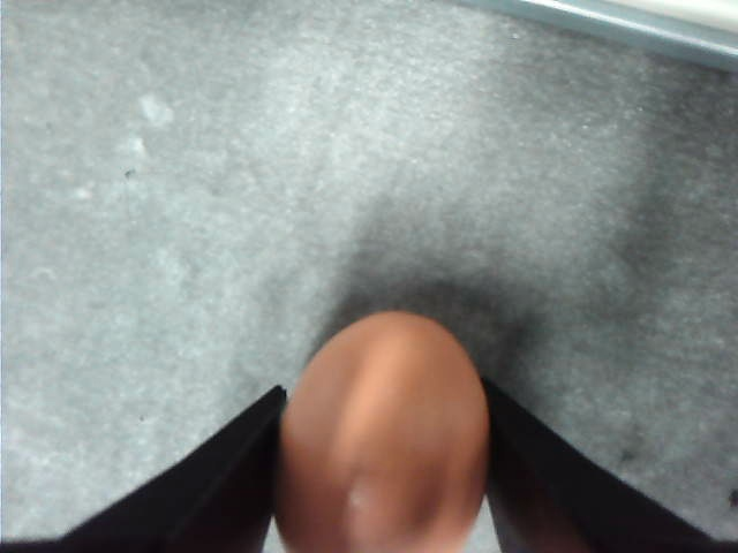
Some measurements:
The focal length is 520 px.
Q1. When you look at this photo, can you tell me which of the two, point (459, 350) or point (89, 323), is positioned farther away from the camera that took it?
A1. point (89, 323)

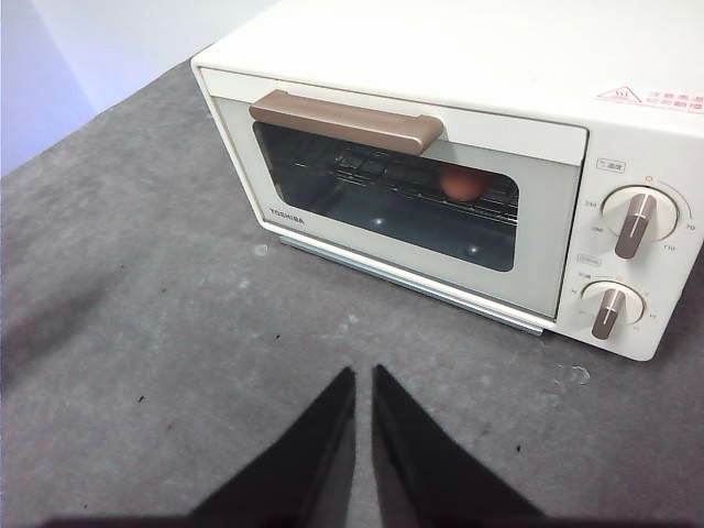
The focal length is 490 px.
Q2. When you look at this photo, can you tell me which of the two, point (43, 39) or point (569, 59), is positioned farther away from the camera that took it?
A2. point (43, 39)

